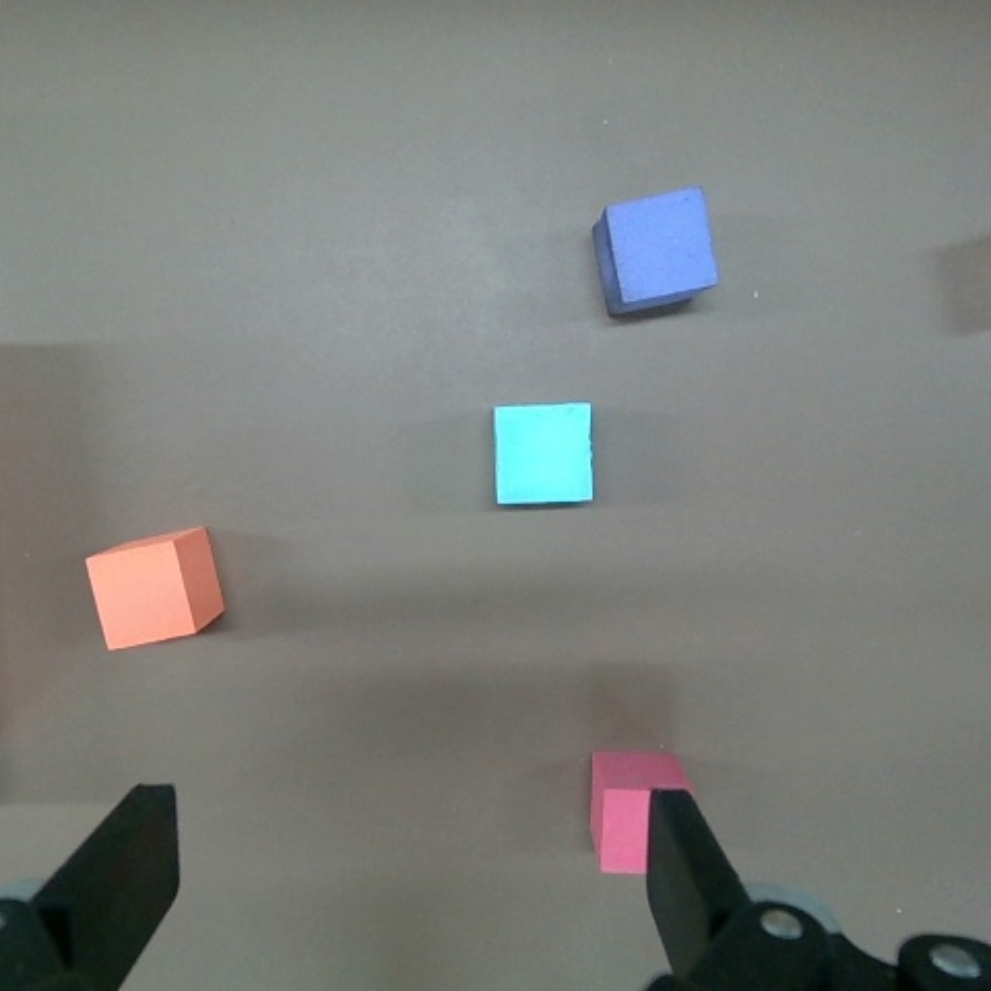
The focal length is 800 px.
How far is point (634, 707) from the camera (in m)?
0.574
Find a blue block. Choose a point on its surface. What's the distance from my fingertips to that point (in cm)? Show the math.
Where the fingertips would meet: at (416, 806), depth ≈ 16.4 cm
Blue block: at (655, 238), depth ≈ 47.7 cm
Ahead = object depth - fingertip depth = 47.7 - 16.4 = 31.3 cm
Right of the fingertips ≈ 12.3 cm
Down from the fingertips ≈ -22.1 cm
Straight-line distance = sqrt(ahead^2 + right^2 + down^2) = sqrt(31.3^2 + 12.3^2 + (-22.1)^2) = 40.2 cm
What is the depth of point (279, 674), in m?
0.578
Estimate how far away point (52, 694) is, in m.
0.584
